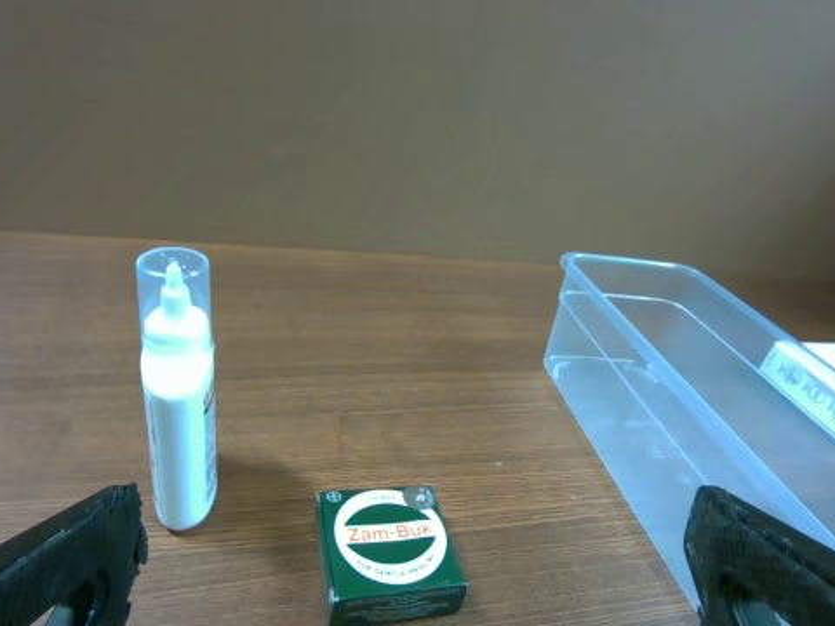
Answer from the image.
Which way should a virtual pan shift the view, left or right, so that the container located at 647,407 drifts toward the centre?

Right

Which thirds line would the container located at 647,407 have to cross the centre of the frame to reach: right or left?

Left

